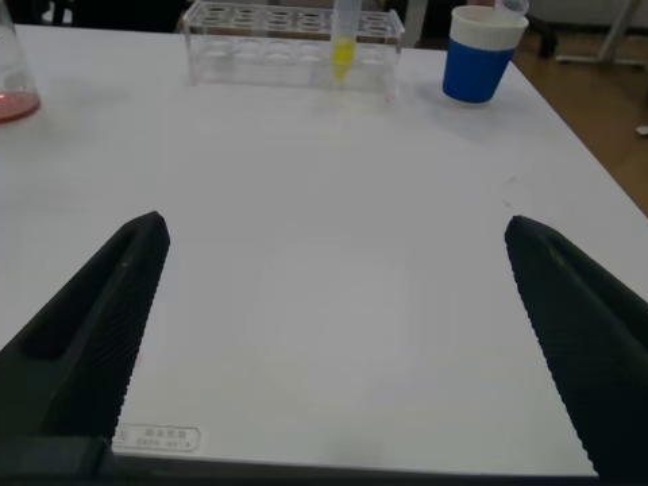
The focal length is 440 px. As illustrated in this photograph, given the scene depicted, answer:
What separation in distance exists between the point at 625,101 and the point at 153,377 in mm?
2867

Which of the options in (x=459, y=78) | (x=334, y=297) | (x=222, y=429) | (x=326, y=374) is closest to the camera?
(x=222, y=429)

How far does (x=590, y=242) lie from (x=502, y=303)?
0.11 m

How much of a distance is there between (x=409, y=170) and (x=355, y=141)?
0.221ft

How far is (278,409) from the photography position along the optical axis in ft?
0.75

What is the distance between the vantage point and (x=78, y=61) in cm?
53.7

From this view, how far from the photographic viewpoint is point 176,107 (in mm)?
467

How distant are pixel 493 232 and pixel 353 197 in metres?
0.12

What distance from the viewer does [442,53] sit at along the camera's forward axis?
0.64m

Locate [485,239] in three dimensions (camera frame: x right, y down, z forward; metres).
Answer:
(0.124, -0.003, 0.344)

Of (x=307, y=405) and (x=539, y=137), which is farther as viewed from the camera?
(x=539, y=137)

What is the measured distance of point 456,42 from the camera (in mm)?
474

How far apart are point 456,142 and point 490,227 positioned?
13.2cm

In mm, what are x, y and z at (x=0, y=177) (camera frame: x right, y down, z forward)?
(-272, -55, 354)

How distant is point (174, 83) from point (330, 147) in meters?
0.22

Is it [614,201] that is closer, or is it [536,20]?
[614,201]

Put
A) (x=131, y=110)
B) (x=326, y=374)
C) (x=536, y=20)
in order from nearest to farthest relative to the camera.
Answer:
(x=326, y=374), (x=131, y=110), (x=536, y=20)

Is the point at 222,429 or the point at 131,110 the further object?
the point at 131,110

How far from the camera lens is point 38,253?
0.968 feet

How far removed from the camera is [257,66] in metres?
0.52

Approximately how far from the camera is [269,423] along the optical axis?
222mm

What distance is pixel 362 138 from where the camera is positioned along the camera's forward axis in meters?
0.44

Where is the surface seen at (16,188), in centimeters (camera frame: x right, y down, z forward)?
(-25.2, -4.5, 34.6)
